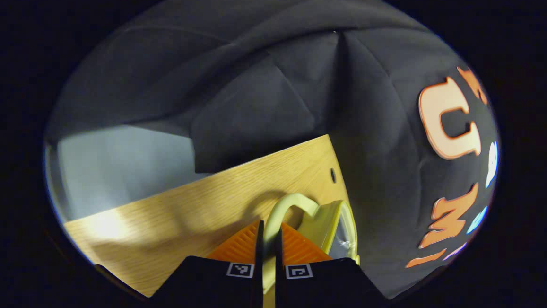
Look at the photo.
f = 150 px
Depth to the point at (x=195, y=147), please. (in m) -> 0.863 m
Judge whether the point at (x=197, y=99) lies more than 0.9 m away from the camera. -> no
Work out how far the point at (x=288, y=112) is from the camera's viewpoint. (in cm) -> 68.4 cm
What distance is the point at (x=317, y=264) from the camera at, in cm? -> 6.5 cm
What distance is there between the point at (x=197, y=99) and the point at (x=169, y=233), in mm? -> 760 mm
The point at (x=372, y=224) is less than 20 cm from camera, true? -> no
